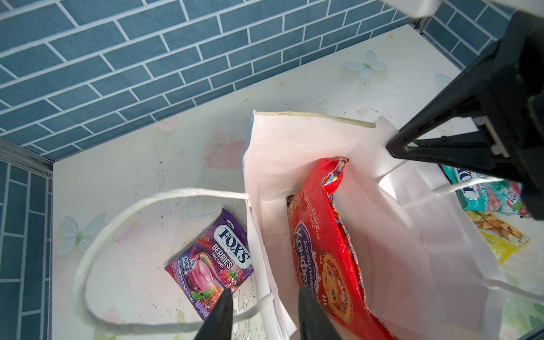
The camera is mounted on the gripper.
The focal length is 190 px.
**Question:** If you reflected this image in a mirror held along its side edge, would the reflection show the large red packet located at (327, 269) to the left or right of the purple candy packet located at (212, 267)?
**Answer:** left

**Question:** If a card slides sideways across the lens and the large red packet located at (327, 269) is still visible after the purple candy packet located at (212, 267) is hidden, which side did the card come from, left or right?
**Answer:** left

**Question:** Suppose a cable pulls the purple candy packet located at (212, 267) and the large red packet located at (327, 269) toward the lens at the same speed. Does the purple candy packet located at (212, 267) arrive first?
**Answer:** no

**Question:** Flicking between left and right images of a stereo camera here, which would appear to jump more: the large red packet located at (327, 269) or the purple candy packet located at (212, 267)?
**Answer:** the large red packet

